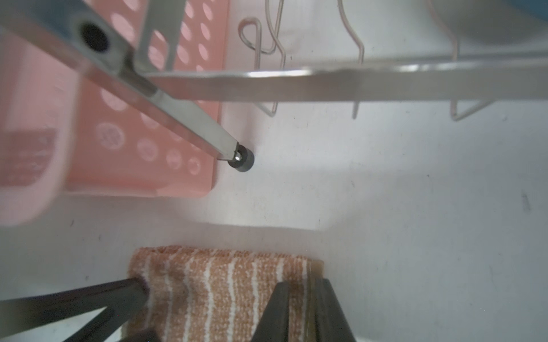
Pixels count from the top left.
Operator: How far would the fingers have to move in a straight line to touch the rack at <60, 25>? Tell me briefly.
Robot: From the end effector fingertips to the rack at <60, 25> it is 0.109 metres.
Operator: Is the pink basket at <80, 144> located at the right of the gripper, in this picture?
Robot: No
